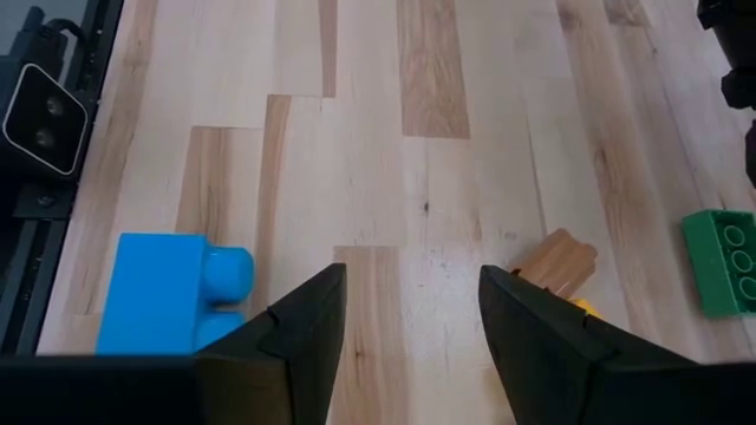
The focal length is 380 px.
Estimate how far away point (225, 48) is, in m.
0.26
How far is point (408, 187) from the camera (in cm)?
23.9
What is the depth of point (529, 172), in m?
0.26
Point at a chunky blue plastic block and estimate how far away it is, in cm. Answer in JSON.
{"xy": [180, 275], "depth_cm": 17.4}
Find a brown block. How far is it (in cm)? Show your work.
Pixel: (558, 267)
Edge pixels: (540, 246), (580, 286)
Size in pixels = √((580 - 540)² + (286 - 246)²) = 57 px
Real size ≈ 2.9 cm
Distance = focal length · real size / size in pixels = 380 · 2.9 / 57 = 19.3 cm
